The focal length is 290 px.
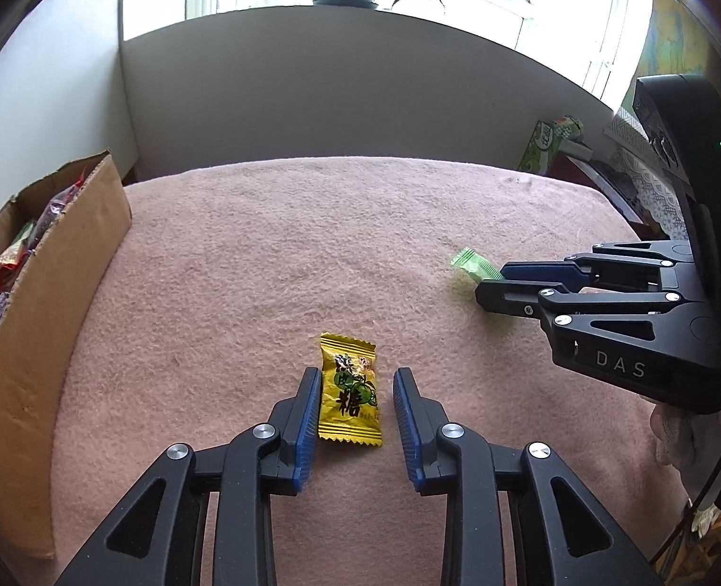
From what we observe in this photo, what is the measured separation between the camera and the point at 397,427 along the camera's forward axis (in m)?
0.12

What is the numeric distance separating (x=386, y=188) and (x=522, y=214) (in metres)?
0.13

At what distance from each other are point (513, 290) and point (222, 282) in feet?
0.52

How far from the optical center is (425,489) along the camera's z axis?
65mm

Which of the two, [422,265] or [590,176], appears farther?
[590,176]

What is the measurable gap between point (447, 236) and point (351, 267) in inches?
3.03

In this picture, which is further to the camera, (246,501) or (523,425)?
(523,425)

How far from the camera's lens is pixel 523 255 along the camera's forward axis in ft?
0.66

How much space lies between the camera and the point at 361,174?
0.24 metres

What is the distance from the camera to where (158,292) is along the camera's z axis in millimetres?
141

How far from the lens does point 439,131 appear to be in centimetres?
68.0

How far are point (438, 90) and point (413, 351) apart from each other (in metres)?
0.72

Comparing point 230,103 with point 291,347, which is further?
point 230,103

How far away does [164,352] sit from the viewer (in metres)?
0.12

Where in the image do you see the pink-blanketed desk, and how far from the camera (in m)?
(293,251), 0.172 m

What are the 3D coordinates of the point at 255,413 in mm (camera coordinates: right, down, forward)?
(-45, 51, 112)

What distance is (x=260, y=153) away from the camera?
626 millimetres

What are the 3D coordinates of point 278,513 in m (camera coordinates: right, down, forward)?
(-0.032, 0.085, 0.086)
